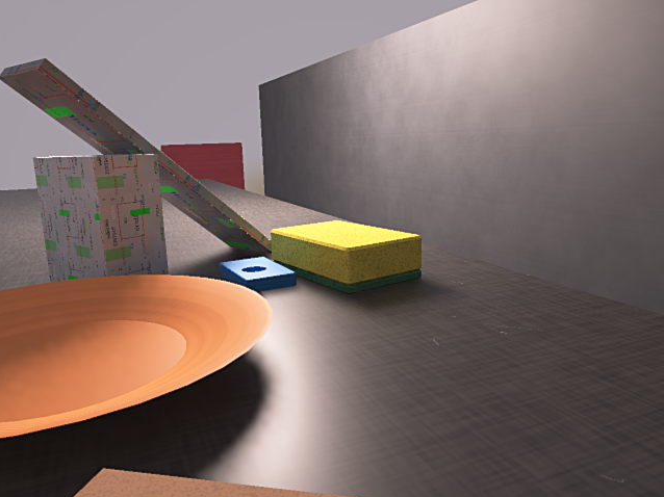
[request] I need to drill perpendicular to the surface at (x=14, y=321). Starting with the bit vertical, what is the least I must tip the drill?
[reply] approx. 21 deg
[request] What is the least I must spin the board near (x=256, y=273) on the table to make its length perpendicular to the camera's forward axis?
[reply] approx. 62 deg
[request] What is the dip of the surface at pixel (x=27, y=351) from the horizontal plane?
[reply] approx. 0 deg
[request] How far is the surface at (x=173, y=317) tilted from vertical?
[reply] approx. 69 deg
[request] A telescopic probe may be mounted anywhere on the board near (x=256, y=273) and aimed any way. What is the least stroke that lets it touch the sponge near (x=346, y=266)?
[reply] approx. 0.7 cm
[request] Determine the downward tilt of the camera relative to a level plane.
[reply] approx. 12 deg
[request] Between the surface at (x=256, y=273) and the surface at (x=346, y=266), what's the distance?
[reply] approx. 7.3 cm
